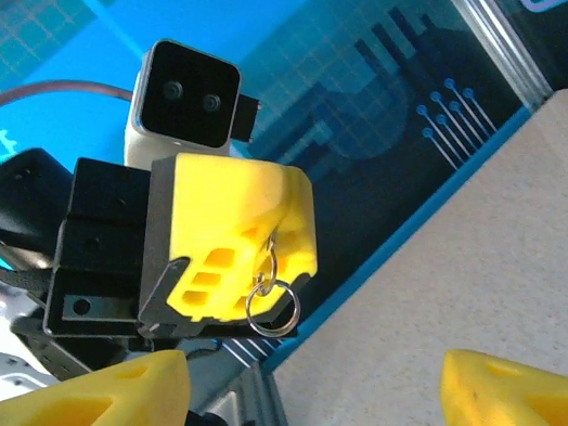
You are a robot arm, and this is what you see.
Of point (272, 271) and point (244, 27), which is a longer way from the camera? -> Point (244, 27).
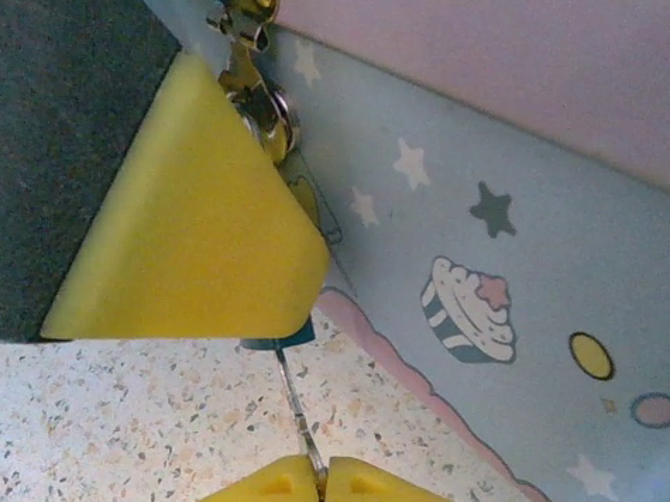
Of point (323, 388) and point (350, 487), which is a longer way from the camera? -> Point (323, 388).
